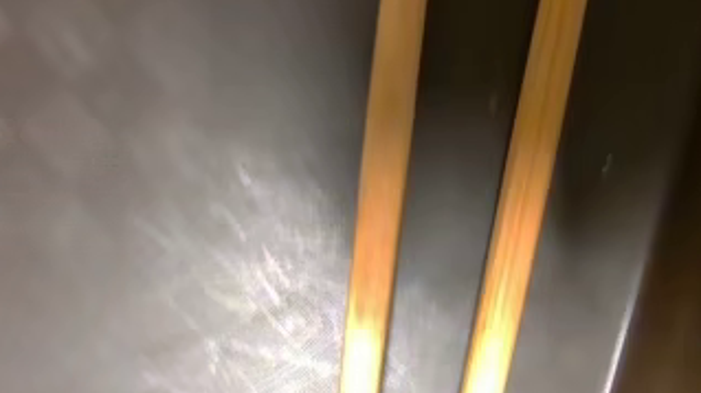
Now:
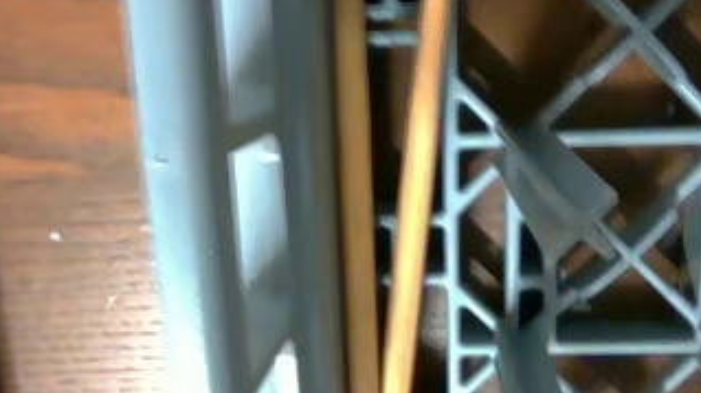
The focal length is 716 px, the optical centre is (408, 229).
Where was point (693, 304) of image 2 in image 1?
out of view
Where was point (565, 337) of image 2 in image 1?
out of view
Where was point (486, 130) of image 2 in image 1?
out of view
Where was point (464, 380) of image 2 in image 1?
out of view
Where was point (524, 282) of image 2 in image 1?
out of view
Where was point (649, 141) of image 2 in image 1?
out of view
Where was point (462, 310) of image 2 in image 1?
out of view
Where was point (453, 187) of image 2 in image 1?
out of view
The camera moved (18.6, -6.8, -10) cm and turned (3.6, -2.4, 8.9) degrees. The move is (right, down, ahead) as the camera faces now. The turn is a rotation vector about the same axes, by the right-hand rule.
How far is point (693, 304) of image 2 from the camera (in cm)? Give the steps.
In image 1: out of view, so can't triangulate
Depth by eye ≈ 18.3 cm
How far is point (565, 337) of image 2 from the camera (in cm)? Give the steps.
In image 1: out of view, so can't triangulate
Depth by eye ≈ 18.8 cm
